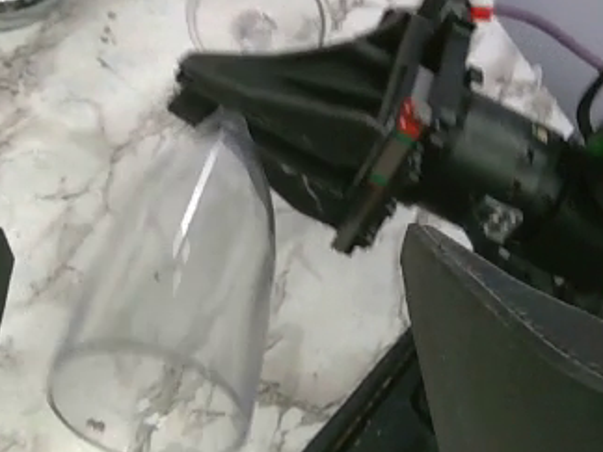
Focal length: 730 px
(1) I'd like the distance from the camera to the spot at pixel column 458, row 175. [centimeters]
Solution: 29.6 cm
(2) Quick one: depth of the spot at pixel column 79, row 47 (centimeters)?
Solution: 41.3 cm
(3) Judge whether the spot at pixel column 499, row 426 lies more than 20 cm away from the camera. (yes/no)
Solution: no
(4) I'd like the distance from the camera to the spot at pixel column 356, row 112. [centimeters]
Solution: 26.7 cm
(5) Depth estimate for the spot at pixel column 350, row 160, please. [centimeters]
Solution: 27.8 cm
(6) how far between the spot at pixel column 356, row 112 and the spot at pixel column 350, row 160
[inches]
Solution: 0.8 in
